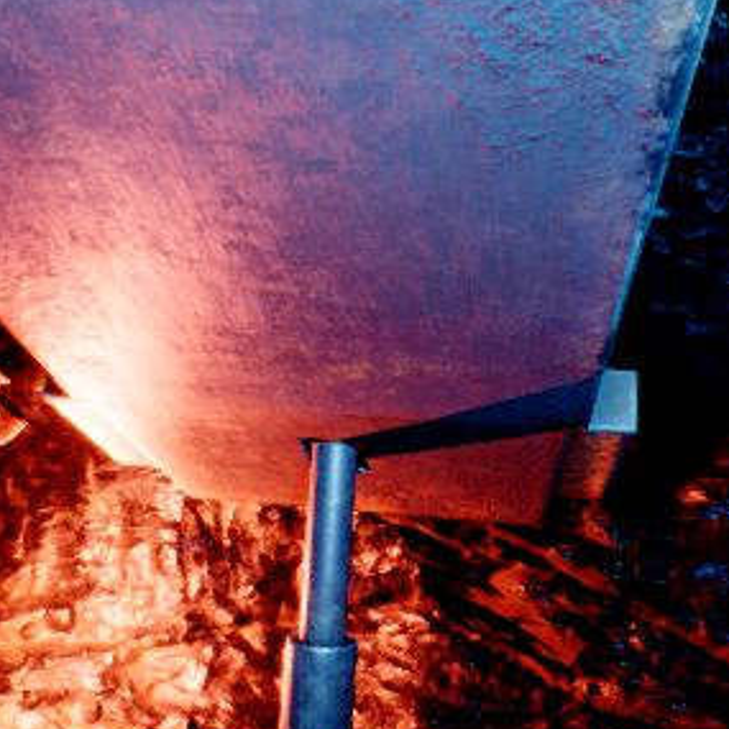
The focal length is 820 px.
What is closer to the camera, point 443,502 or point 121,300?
point 121,300

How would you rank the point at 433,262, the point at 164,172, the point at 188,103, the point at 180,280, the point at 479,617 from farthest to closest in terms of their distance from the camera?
the point at 479,617 → the point at 180,280 → the point at 433,262 → the point at 164,172 → the point at 188,103

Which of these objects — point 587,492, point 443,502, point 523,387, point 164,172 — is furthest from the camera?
point 443,502

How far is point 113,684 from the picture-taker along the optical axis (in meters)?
4.91

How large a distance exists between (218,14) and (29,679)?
4750mm

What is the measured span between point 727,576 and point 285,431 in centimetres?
314

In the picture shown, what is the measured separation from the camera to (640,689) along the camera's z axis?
452 cm

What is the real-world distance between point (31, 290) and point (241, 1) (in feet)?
3.72

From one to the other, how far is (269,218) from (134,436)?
1501 mm

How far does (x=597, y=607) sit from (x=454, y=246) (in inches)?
142

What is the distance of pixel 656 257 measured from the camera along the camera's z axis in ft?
7.13

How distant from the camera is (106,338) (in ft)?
7.75

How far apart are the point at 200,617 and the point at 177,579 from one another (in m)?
0.29

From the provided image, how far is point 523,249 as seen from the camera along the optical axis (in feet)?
5.83

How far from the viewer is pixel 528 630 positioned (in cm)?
494

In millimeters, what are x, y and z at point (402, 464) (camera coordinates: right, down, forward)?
(140, 373, 2933)

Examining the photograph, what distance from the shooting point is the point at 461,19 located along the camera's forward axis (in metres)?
1.33

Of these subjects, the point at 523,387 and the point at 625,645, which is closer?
the point at 523,387

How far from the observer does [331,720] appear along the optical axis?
269cm

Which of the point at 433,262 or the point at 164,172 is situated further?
the point at 433,262

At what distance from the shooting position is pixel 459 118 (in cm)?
150

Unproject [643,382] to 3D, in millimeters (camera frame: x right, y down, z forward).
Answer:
(924, 74, 2733)

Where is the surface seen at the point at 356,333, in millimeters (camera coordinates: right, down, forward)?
(-19, -67, 2157)
